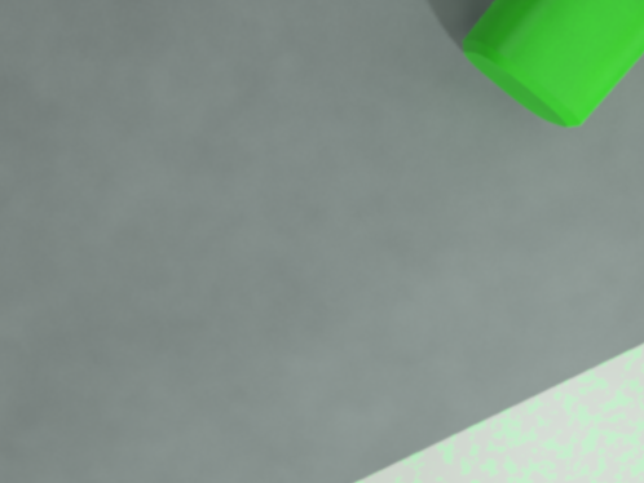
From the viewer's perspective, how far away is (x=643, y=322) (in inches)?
9.52

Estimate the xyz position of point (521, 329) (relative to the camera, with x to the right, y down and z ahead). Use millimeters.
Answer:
(68, 30, 240)

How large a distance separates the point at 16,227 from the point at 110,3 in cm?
7.7

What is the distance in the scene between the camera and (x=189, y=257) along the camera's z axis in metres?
0.226

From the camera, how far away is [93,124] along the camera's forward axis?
8.35 inches

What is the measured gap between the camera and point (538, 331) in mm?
241

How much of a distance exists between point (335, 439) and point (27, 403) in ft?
0.360

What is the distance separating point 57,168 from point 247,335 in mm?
82

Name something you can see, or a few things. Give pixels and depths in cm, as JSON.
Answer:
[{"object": "charger", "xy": [577, 22], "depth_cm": 17.4}]

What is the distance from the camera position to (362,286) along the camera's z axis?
0.763ft

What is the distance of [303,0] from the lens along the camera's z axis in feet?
0.674

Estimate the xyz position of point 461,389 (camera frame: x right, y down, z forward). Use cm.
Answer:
(4.9, 5.2, 24.6)

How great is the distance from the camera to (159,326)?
233 mm

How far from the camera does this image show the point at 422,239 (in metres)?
0.229

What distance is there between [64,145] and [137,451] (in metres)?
0.112
